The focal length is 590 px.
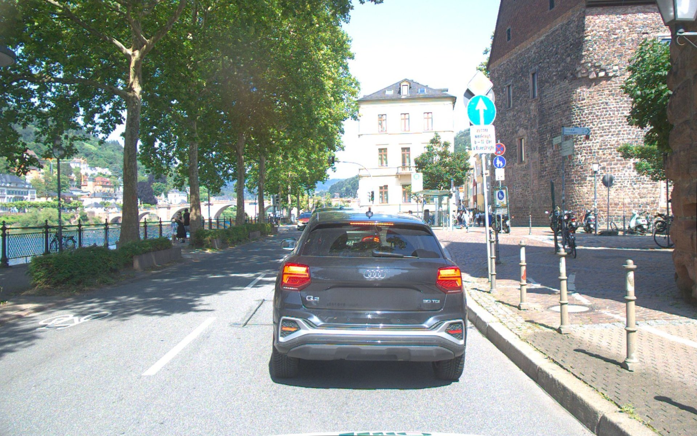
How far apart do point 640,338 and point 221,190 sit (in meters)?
45.3

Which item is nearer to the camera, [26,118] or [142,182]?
[142,182]

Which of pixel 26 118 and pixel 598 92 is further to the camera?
pixel 598 92

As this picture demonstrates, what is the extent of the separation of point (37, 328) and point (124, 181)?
1074 centimetres

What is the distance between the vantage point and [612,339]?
609 cm

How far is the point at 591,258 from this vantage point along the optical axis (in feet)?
51.6

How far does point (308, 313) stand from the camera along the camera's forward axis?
4.86 m

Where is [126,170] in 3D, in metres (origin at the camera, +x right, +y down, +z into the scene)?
(-7.26, -1.35, 18.68)

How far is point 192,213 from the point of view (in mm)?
27119

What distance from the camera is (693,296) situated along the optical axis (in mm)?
7869

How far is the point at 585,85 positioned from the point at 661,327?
36.6 m

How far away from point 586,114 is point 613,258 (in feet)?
88.2

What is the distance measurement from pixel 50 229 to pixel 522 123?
38.3m

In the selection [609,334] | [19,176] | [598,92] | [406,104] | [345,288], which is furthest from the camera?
[406,104]

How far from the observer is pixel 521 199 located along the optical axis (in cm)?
4895

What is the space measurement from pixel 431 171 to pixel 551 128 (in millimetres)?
9530

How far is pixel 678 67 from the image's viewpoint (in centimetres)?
799

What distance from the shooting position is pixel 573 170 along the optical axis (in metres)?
40.6

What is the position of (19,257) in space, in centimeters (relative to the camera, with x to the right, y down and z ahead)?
(-1031, 127, 1805)

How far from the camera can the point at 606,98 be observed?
38.9 m

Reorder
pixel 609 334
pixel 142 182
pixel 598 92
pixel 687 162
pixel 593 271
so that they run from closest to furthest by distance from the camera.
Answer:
pixel 609 334
pixel 687 162
pixel 593 271
pixel 142 182
pixel 598 92

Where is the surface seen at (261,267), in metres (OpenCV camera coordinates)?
(-2.57, 1.39, 16.18)

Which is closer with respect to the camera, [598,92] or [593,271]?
[593,271]
